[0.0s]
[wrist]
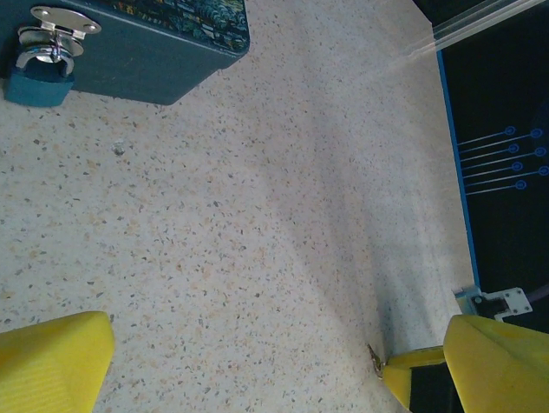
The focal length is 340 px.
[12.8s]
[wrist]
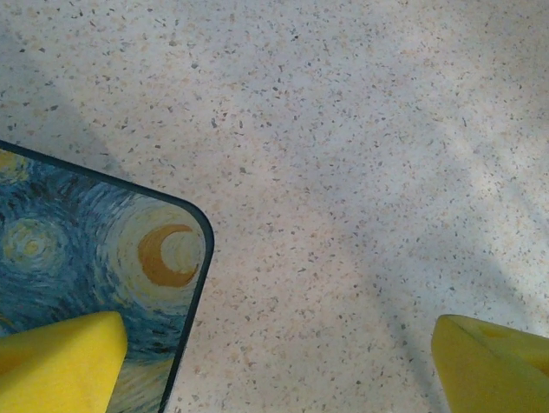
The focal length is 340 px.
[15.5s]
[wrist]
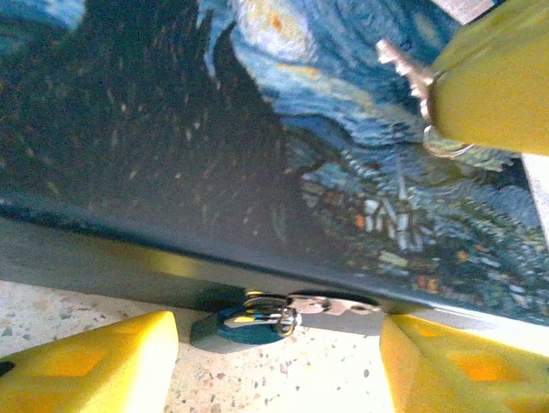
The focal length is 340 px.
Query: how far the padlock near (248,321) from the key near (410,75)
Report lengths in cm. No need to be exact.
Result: about 7 centimetres
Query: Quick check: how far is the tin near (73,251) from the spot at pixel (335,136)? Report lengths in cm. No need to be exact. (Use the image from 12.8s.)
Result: about 17 centimetres
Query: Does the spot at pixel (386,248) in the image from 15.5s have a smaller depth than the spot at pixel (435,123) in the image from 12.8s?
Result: yes
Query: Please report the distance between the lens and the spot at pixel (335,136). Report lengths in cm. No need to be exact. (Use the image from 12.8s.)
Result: about 22 centimetres
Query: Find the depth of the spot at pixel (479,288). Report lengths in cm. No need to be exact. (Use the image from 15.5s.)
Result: about 8 centimetres
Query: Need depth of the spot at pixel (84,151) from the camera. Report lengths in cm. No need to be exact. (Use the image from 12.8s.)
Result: about 17 centimetres
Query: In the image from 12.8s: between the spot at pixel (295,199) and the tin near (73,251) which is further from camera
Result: the spot at pixel (295,199)
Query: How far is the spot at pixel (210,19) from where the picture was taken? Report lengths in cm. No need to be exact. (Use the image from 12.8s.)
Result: about 21 centimetres
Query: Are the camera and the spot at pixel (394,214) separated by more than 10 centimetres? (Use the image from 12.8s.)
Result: yes
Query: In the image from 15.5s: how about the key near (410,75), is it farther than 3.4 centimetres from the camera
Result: yes
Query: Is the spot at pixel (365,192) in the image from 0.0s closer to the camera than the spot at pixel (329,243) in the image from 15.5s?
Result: no
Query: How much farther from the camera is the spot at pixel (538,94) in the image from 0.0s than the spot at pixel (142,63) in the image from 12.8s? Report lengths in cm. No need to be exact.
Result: 46 centimetres
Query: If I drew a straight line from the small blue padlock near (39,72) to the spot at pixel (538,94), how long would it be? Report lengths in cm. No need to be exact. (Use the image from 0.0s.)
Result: about 80 centimetres
